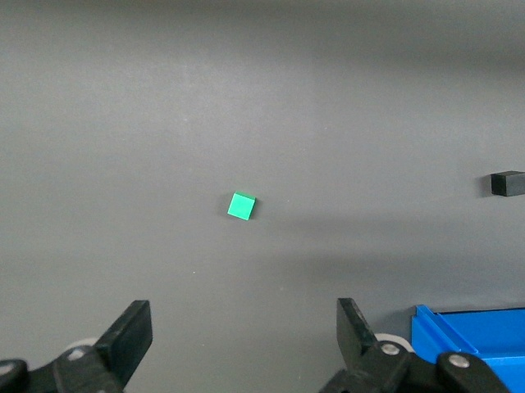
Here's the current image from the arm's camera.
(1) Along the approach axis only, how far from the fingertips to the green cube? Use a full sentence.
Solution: To be level with the green cube, the gripper must still advance 36.1 cm.
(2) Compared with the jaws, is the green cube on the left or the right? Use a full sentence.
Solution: From the hand's current position, the green cube is to the left.
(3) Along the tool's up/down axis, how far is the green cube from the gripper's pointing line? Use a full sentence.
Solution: Seen from the wrist camera, the green cube sits off the gripper axis vertically, at 2.0 cm up.
